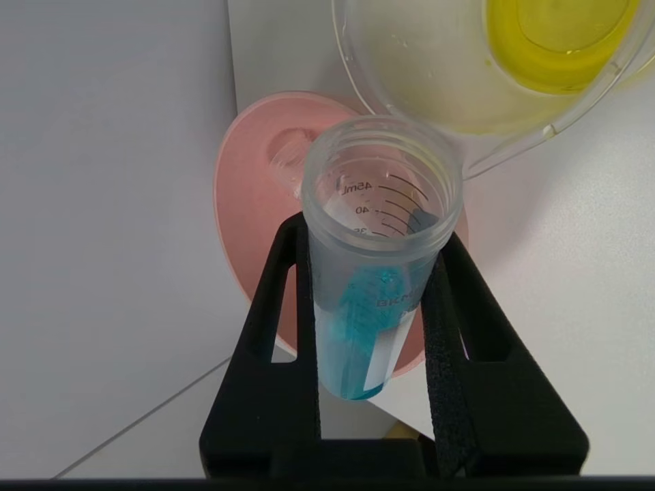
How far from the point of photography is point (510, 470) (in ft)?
0.21

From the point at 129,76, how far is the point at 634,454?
0.35 metres

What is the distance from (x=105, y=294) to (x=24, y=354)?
0.183 feet

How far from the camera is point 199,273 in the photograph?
34.9 centimetres

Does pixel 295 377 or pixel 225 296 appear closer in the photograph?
pixel 295 377

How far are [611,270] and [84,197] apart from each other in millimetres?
288

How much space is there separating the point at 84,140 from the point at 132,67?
0.05 metres

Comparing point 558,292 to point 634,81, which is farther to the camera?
point 558,292

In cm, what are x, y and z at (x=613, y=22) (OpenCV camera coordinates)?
(11.2, -8.7, 17.0)

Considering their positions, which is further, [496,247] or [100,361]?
[100,361]

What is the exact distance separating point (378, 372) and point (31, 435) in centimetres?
26.4

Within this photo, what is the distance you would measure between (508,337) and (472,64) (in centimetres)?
16.6

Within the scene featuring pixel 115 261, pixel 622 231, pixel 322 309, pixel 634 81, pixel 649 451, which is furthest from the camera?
pixel 115 261

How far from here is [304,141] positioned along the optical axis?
0.25 m

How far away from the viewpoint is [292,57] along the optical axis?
0.28 metres

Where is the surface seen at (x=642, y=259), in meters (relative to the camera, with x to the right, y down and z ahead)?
(0.143, 0.006, 0.198)

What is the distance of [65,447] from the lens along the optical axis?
303mm

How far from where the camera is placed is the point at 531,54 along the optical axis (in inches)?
7.42

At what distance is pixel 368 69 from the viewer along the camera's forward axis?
0.805ft

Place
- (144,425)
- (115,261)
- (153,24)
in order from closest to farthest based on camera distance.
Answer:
1. (153,24)
2. (115,261)
3. (144,425)

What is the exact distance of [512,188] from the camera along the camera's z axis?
22.6 cm

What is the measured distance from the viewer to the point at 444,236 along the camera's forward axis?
99 mm

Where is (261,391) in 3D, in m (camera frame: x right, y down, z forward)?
(-0.011, 0.025, 0.075)
